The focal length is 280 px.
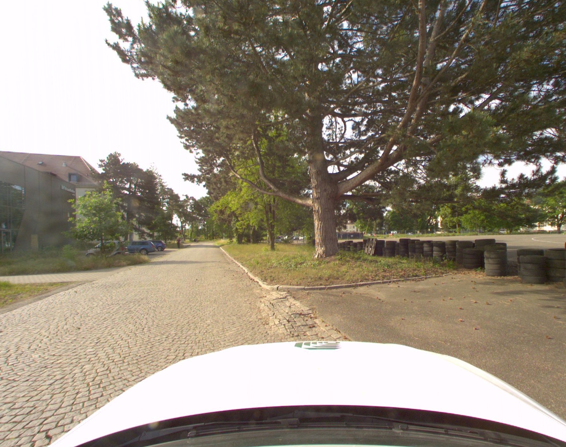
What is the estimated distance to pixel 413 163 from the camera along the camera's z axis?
280 inches

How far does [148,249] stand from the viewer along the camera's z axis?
31104 mm

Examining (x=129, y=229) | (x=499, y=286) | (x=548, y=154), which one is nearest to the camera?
(x=499, y=286)

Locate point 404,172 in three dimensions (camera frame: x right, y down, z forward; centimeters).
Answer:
(337, -139, 740)

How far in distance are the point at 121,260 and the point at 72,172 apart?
53869 millimetres

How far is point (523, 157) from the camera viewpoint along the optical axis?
10.3 m

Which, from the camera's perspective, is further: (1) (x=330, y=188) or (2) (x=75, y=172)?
(2) (x=75, y=172)

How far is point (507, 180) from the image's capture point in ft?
34.2

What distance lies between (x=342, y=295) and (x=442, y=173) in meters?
3.33

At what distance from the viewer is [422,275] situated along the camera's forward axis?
851 centimetres

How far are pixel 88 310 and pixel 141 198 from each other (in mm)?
55425

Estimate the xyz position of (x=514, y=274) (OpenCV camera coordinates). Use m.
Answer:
(7.42, 1.59, 8.10)

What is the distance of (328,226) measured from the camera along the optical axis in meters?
11.6

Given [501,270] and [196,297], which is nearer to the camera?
[196,297]

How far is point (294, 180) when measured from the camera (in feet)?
71.7

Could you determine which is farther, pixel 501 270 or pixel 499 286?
pixel 501 270

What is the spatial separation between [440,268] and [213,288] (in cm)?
788

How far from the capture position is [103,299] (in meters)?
7.67

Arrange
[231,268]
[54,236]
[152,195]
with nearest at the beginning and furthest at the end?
[231,268], [54,236], [152,195]

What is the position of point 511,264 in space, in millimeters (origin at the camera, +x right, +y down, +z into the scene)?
(8969, 1595, 9955)

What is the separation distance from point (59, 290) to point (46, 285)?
100 inches

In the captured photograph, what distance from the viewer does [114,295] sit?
819 centimetres

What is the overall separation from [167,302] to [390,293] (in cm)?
534
